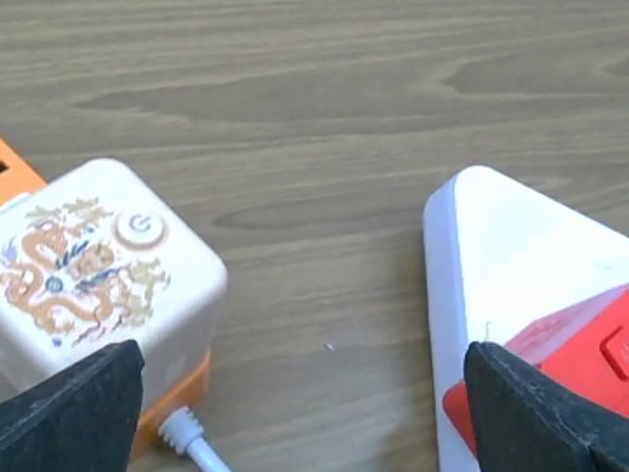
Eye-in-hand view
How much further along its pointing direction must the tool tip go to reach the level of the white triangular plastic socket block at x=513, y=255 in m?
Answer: 0.10 meters
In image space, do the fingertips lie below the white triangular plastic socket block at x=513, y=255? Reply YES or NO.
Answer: YES
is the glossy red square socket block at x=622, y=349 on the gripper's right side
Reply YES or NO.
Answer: YES
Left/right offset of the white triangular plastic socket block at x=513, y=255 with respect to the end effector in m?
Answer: Right 0.08 meters
